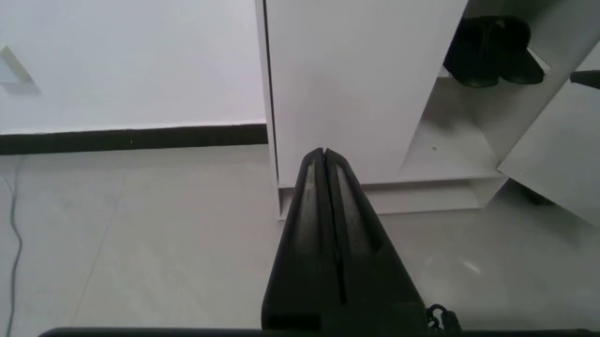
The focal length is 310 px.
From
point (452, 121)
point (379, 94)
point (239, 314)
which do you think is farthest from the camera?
point (452, 121)

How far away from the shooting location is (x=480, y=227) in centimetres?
79.6

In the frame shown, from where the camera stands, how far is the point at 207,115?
33.45 inches

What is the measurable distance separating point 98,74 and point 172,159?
28.3cm

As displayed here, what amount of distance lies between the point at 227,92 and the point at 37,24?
1.376 ft

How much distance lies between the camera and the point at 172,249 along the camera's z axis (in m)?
0.738

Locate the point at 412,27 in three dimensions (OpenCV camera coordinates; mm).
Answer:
(162, -202, 421)

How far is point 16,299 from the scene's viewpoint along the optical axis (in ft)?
2.179

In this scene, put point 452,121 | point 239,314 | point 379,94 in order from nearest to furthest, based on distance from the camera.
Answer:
point 379,94 < point 239,314 < point 452,121

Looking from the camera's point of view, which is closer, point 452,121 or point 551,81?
point 551,81

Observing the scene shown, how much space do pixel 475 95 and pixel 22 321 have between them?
1177 mm

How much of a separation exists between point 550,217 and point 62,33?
1307 millimetres

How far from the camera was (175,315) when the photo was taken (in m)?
0.649

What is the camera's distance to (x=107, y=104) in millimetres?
798

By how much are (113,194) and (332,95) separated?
0.673 m

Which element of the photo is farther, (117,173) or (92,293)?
(117,173)

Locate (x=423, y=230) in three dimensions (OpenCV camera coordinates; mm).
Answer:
(331, 155, 787)

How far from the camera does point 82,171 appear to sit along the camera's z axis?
2.830ft

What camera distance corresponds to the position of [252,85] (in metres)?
0.792

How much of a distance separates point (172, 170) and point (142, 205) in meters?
0.125

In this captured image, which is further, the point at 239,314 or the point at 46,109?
the point at 46,109

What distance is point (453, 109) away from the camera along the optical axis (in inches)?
32.04

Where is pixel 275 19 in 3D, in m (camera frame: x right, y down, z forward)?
(-0.028, -0.200, 0.395)
